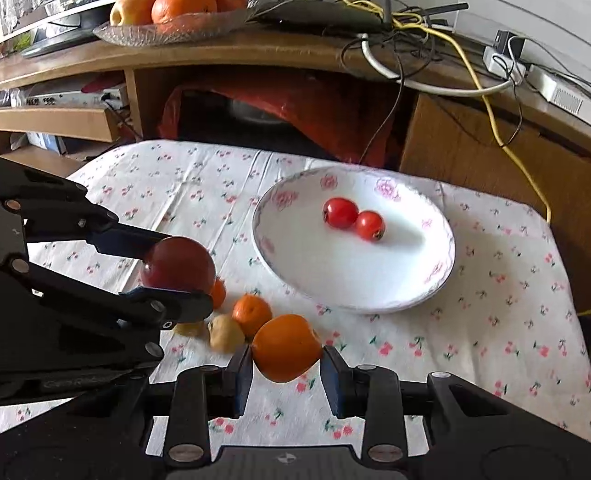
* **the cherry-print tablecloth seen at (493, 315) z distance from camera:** 10.5 in.
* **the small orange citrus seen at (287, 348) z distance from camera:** 5.2 in.
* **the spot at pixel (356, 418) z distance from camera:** 8.1 in.
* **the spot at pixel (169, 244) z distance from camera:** 7.0 in.
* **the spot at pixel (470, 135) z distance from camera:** 12.7 in.
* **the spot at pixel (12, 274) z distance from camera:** 3.5 in.
